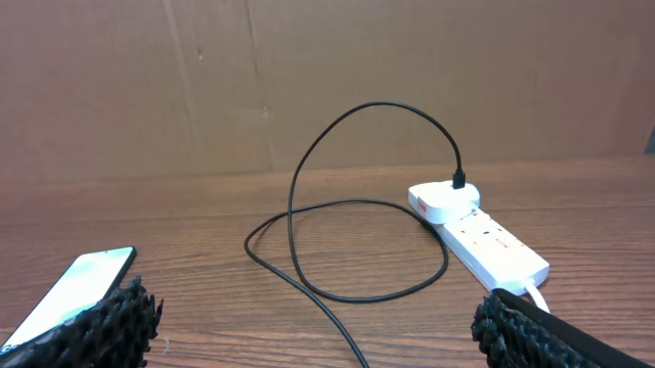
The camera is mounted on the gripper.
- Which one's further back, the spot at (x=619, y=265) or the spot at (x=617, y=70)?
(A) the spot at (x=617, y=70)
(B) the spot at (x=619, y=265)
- A
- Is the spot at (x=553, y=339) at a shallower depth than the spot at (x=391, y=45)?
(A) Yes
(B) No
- A
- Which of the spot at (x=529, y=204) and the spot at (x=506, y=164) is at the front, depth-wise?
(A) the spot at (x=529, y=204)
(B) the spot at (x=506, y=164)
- A
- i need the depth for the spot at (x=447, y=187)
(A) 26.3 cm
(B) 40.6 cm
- B
